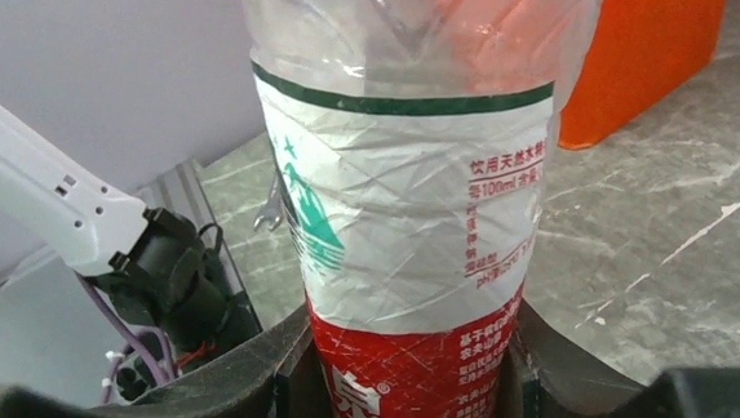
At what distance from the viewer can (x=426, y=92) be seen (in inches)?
2.68

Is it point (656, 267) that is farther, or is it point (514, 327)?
point (656, 267)

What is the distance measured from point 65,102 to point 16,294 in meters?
0.252

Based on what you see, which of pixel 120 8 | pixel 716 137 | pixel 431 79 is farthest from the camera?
pixel 120 8

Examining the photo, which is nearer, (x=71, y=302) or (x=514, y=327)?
(x=514, y=327)

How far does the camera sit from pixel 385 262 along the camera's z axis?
0.082 meters

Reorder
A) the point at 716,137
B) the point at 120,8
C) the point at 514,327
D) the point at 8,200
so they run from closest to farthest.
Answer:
the point at 514,327 → the point at 8,200 → the point at 716,137 → the point at 120,8

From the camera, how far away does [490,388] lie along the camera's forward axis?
103 millimetres

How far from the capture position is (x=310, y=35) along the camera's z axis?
2.75 inches

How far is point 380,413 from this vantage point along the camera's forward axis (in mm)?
100

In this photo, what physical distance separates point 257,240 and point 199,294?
13.4 cm

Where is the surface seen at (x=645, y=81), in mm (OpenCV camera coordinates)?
(286, -133, 553)

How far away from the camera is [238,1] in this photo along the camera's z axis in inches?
28.36

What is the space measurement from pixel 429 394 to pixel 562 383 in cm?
2.8

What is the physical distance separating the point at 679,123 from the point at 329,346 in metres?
0.575

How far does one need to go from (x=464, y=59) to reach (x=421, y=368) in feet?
0.169

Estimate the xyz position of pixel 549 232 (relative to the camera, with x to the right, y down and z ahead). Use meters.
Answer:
(0.174, 0.023, 0.524)

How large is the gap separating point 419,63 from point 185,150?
782 millimetres

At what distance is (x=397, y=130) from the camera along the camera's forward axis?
0.071 m

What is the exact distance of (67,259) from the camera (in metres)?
0.473

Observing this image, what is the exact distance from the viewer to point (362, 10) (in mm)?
66

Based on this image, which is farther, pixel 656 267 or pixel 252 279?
pixel 252 279

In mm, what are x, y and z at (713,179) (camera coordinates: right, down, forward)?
(326, -28, 493)
